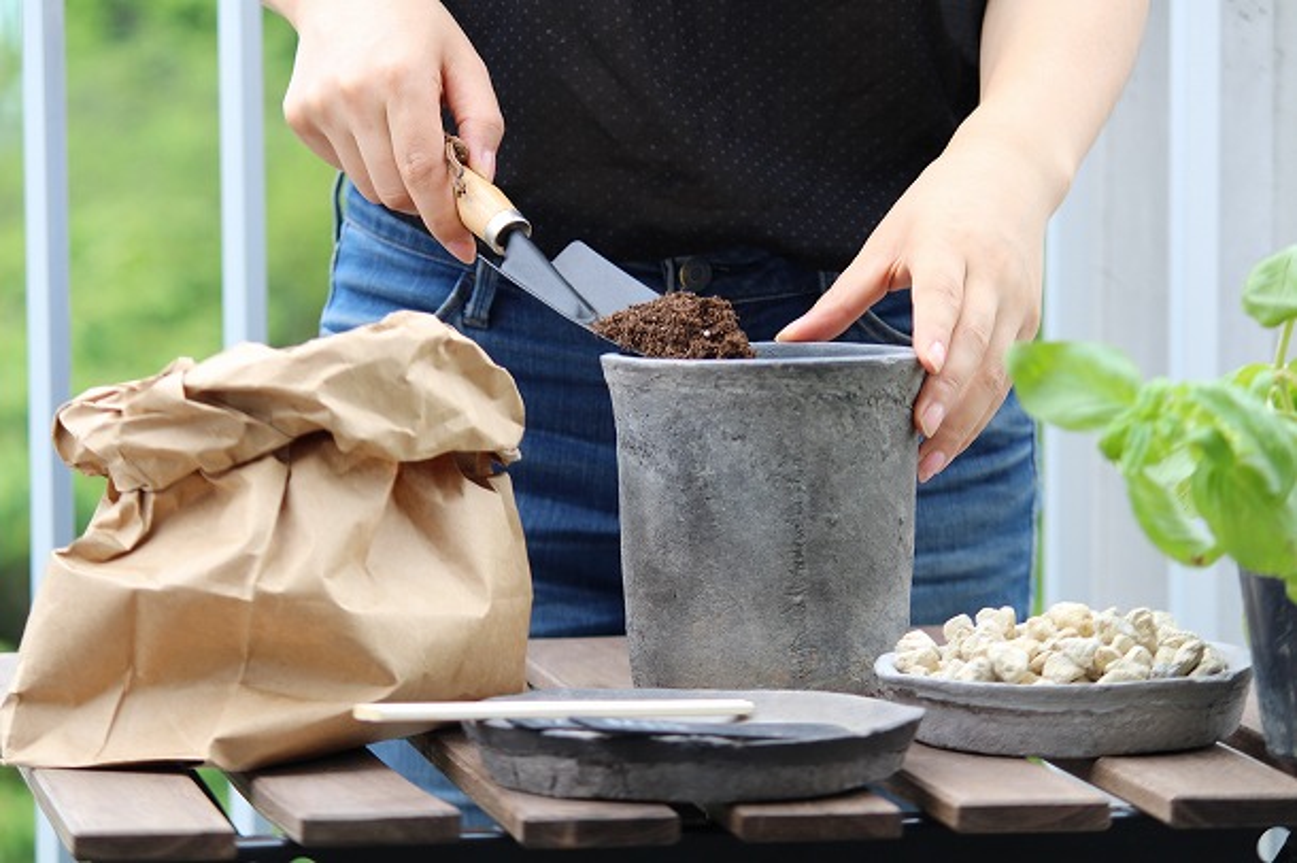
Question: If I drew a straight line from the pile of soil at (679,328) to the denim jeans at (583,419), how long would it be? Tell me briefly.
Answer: approx 0.33 m

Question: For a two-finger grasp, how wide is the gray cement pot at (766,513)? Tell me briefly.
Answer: About 0.16 m across.

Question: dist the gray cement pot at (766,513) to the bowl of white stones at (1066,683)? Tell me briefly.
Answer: They're about 0.17 m apart.

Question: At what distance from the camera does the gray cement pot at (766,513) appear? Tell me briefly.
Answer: It's roughly 1.48 m from the lens.

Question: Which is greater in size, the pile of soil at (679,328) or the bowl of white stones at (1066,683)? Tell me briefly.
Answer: The bowl of white stones wins.

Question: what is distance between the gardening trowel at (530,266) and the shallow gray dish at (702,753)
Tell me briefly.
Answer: They're about 0.39 m apart.

